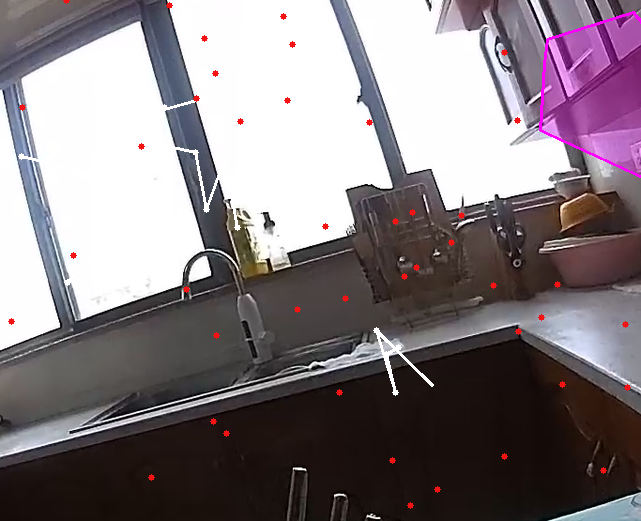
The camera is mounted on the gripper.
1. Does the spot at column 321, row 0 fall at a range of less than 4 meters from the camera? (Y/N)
Y
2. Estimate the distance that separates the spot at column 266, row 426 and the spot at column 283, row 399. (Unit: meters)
0.08 meters
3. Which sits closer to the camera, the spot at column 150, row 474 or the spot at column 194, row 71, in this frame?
the spot at column 150, row 474
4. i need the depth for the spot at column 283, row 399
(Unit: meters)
1.25 meters
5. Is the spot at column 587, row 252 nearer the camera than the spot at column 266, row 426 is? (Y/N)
N
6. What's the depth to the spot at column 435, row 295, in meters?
1.60 meters
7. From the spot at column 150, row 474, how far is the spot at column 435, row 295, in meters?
0.90 meters
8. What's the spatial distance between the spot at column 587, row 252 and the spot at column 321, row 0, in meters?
1.28 meters
